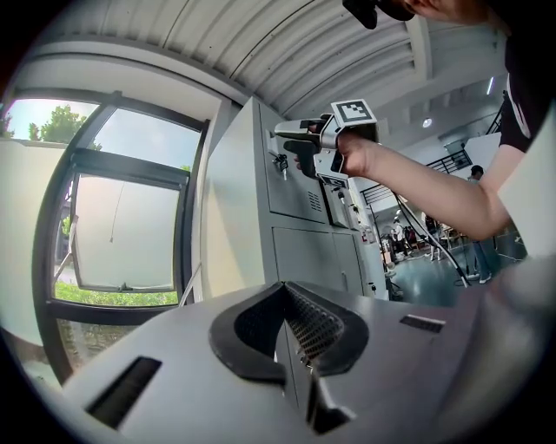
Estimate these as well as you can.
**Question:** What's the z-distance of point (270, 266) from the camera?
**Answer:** Roughly 8.6 in from the viewpoint.

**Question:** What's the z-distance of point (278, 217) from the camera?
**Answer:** Roughly 10.7 in from the viewpoint.

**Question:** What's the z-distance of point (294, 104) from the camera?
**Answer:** Roughly 49.0 in from the viewpoint.

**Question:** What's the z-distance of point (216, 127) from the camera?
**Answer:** Roughly 29.9 in from the viewpoint.

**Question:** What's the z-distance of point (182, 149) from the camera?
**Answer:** Roughly 33.4 in from the viewpoint.

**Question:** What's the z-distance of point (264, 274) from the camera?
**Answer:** Roughly 8.0 in from the viewpoint.

